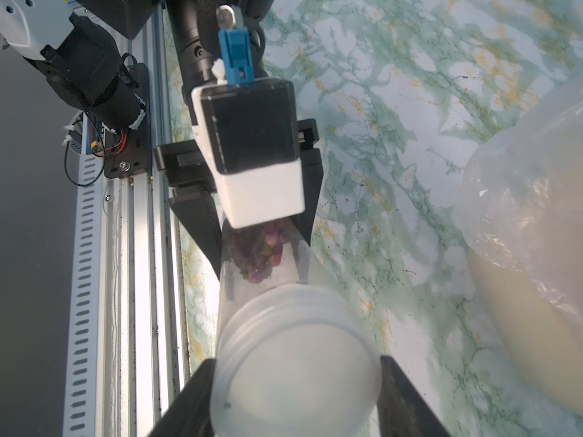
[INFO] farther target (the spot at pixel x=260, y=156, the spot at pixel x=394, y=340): spot at pixel x=394, y=340
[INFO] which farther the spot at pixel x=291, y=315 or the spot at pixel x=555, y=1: spot at pixel x=555, y=1
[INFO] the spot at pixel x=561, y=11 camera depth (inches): 17.2
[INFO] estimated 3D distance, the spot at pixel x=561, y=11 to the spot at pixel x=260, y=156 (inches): 24.3
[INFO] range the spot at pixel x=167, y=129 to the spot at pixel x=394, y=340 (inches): 16.6
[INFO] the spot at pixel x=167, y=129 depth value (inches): 17.1
